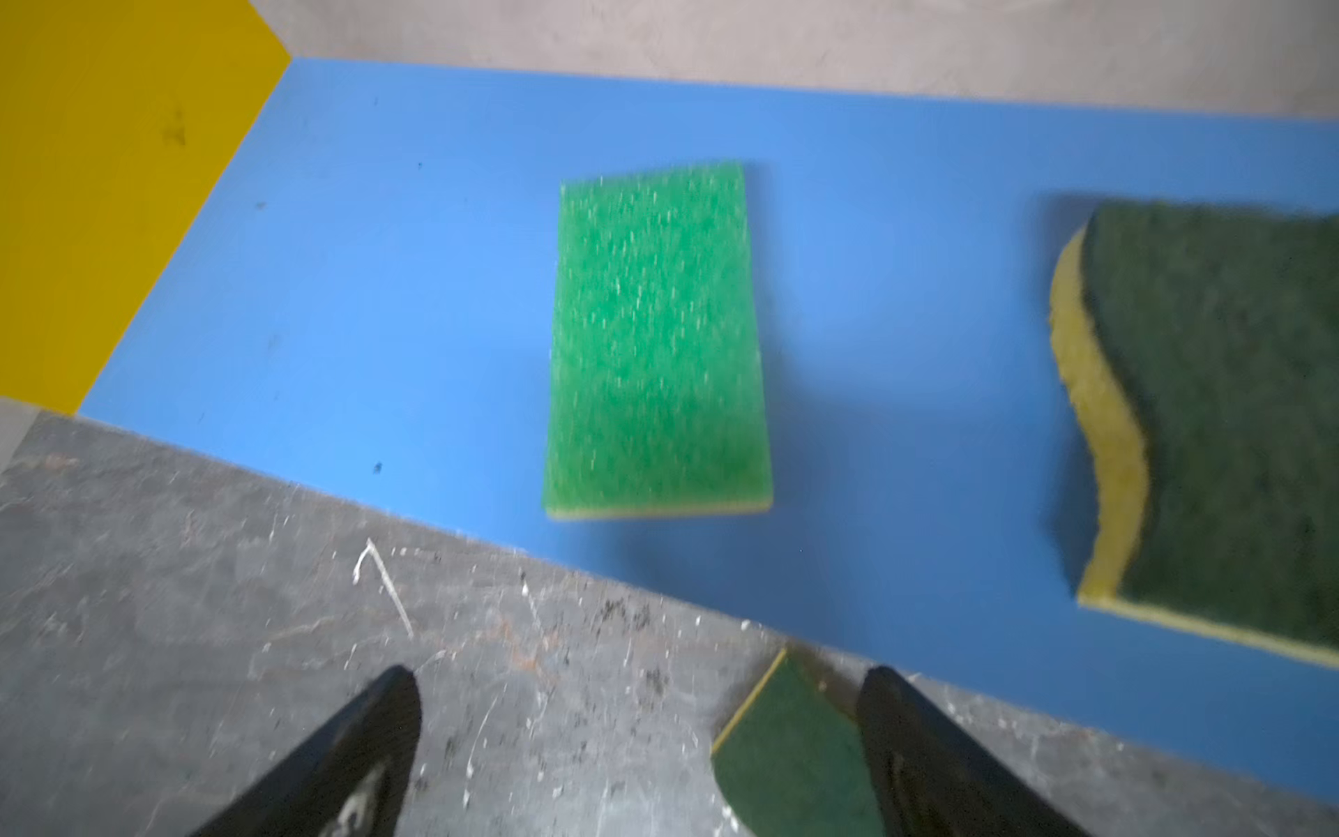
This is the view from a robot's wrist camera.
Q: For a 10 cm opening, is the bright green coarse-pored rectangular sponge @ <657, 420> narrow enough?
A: Yes
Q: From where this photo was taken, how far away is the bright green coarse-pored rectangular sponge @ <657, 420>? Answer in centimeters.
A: ~14.7 cm
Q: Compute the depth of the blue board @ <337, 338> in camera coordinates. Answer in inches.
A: ~7.6 in
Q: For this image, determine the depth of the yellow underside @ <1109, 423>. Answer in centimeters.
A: ~13.5 cm
